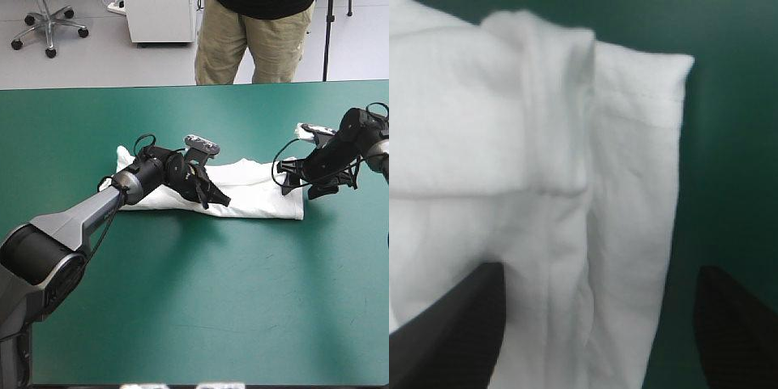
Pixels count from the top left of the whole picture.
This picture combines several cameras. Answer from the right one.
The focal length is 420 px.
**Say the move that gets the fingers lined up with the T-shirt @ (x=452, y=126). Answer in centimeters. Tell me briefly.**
Jog 3.6 centimeters left and 5.0 centimeters up.

